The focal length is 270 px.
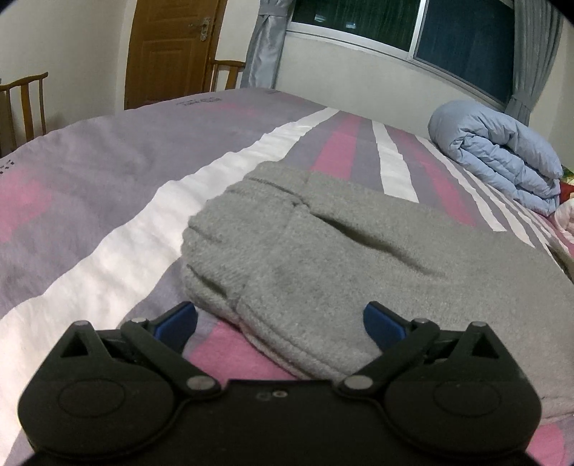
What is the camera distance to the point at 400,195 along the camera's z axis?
0.324m

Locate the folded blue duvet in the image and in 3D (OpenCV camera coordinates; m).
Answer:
(502, 157), at (0.740, -0.275, 0.621)

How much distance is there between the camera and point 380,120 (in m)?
1.527

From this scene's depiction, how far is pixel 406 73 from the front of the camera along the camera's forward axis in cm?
131.2

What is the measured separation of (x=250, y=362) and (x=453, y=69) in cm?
199.7

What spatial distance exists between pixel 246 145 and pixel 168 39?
2.081 meters

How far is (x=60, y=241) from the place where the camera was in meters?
0.144

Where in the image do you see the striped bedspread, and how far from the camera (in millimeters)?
[107, 200], 193 millimeters

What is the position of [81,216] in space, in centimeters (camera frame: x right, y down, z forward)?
(-16.4, -1.9, 17.0)

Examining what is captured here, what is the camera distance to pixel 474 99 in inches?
49.24

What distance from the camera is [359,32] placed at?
1275mm

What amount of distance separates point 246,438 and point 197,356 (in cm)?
8.4

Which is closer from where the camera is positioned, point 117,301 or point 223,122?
point 117,301

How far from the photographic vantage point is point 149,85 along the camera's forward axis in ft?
5.850

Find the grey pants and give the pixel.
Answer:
(358, 258)

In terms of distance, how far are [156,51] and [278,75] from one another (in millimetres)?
1125

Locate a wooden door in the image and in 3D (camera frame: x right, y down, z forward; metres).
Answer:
[172,50], at (-0.883, -1.528, 1.577)

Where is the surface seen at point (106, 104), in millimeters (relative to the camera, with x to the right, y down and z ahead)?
(-1595, -1230, 1757)

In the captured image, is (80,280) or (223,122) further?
(223,122)

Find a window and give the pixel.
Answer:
(412,25)

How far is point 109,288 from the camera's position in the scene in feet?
0.426

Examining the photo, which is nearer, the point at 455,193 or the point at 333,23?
the point at 455,193
